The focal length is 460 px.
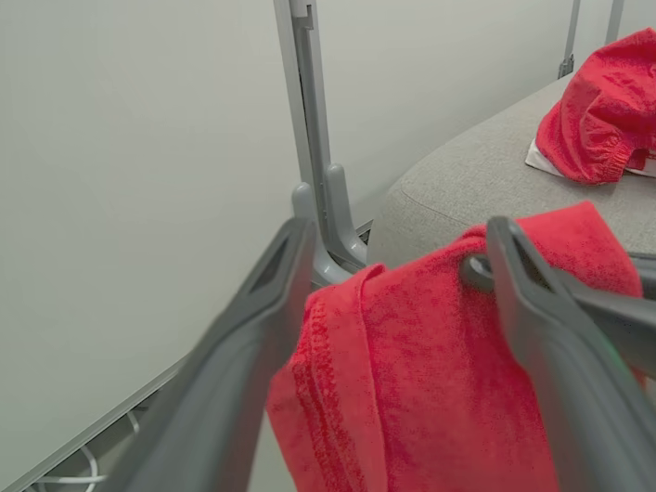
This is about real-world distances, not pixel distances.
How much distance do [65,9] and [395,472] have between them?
1.637 feet

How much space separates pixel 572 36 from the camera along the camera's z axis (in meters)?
1.310

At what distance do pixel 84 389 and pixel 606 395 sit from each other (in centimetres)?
66.2

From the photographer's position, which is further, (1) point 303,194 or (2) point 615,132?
(1) point 303,194

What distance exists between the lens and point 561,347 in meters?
0.065

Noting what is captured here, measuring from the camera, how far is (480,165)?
19.48 inches

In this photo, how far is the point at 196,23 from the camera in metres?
0.530

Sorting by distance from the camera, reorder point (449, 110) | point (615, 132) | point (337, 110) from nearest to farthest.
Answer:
point (615, 132) < point (337, 110) < point (449, 110)

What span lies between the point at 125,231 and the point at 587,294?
21.86 inches

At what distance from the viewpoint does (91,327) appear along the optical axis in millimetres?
592

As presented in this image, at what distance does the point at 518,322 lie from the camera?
0.077 metres

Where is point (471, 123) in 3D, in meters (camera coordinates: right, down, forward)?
(0.354, -0.302, 1.062)

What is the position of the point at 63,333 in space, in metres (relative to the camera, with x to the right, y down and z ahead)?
(-0.290, 0.095, 0.570)

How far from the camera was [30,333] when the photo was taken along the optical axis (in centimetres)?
54.5

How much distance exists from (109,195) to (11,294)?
0.434 feet

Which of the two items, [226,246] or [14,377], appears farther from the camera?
[226,246]

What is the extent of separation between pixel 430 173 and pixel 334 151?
0.284 metres

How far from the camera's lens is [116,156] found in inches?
20.94

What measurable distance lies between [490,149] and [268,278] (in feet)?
1.612

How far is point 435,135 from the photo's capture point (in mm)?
973

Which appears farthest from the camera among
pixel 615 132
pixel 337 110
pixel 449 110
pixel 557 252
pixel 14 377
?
pixel 449 110

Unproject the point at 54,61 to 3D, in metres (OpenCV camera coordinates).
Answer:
(-0.257, -0.175, 0.457)

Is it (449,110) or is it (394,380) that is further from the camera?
(449,110)
